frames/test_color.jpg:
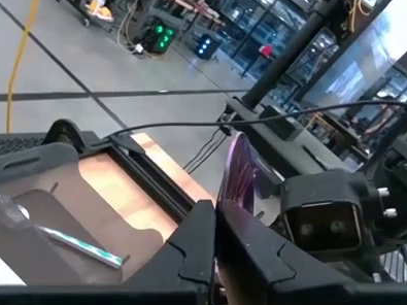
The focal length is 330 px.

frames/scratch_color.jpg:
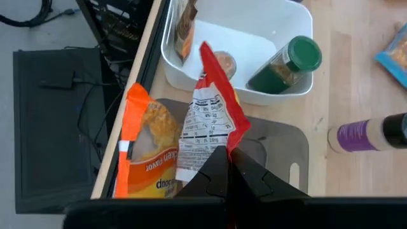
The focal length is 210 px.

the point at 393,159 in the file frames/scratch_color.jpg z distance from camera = 0.37 m.
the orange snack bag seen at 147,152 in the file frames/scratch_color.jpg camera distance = 0.17 m.
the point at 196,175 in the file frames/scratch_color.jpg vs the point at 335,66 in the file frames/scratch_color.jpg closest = The point at 196,175 in the file frames/scratch_color.jpg.
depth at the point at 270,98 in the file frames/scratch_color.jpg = 0.28 m.
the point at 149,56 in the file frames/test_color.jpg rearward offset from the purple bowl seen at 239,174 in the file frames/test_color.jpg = 4.55 m.
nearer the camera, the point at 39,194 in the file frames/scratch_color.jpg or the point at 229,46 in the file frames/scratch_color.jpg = The point at 229,46 in the file frames/scratch_color.jpg.
